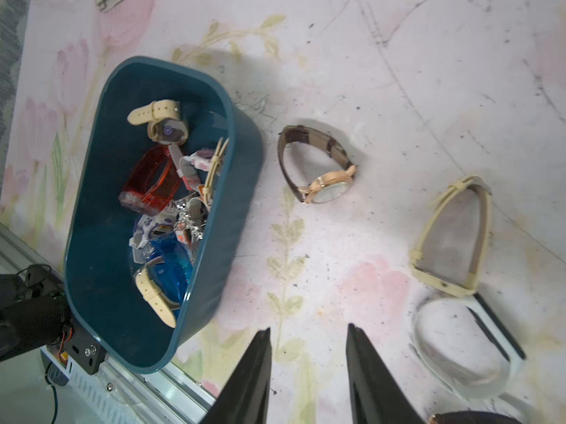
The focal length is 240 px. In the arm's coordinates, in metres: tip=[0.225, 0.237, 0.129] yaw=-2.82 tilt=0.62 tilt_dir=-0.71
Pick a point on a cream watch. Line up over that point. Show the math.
Cream watch: pixel (459, 289)
Spot straight below the gripper: (354, 278)
Offset right in the picture ≈ 0.072 m
Offset up in the picture ≈ 0.007 m (measured in the arm's xy plane; from this camera angle, the point appears below the landing spot)
Picture right, in the arm's axes = (cos(yaw), sin(yaw)) = (cos(-2.82), sin(-2.82)) = (-0.949, -0.316)
Picture up, in the arm's axes = (-sin(yaw), cos(yaw)) = (0.316, -0.949)
Move = offset right × picture right + offset up × picture up = 0.072 × (-0.949, -0.316) + 0.007 × (0.316, -0.949) = (-0.066, -0.029) m
Target = tip + move = (0.225, 0.237) + (-0.066, -0.029) = (0.159, 0.208) m
Length of the move = √((-0.066)² + (-0.029)²) = 0.072 m
Lined up to begin with (within 0.02 m)? 0.072 ≥ 0.02, so no
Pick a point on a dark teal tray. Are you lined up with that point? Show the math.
Dark teal tray: pixel (110, 308)
Spot straight below the gripper: (354, 278)
Offset right in the picture ≈ -0.251 m
Offset up in the picture ≈ -0.043 m
Picture right, in the arm's axes = (cos(yaw), sin(yaw)) = (cos(-2.82), sin(-2.82)) = (-0.949, -0.316)
Picture up, in the arm's axes = (-sin(yaw), cos(yaw)) = (0.316, -0.949)
Move = offset right × picture right + offset up × picture up = -0.251 × (-0.949, -0.316) + (-0.043) × (0.316, -0.949) = (0.225, 0.120) m
Target = tip + move = (0.225, 0.237) + (0.225, 0.120) = (0.450, 0.357) m
Length of the move = √(0.225² + 0.120²) = 0.255 m
Lined up (within 0.02 m)? 0.255 ≥ 0.02, so no
